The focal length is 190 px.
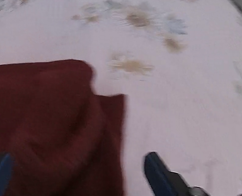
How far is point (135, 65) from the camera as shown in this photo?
1.193 feet

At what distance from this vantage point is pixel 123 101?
0.990 ft

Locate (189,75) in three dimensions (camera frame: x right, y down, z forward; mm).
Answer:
(142, -47, 367)

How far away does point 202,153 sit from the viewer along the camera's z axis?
28.9cm

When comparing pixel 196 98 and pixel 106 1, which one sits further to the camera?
pixel 106 1

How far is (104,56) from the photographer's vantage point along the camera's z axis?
37.0cm

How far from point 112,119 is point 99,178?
91 millimetres

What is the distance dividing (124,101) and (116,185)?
131mm

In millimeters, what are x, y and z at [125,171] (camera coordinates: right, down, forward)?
(10, 109, 264)

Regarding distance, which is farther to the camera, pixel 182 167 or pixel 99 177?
pixel 182 167

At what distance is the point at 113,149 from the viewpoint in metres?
0.261

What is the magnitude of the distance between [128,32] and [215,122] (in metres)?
0.268

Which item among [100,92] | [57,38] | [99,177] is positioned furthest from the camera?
[57,38]

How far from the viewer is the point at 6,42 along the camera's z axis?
1.230ft

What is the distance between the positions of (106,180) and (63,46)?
28.2 cm

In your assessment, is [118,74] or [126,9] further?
[126,9]

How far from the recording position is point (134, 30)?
0.422 m

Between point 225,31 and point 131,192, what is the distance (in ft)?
1.687

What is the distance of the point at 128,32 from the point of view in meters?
0.416

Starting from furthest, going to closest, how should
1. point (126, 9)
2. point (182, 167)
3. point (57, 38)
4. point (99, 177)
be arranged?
point (126, 9), point (57, 38), point (182, 167), point (99, 177)

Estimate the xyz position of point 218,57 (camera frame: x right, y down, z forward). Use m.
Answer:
(0.244, -0.097, 0.410)

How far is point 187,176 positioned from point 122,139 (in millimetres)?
125

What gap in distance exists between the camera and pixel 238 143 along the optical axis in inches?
11.99
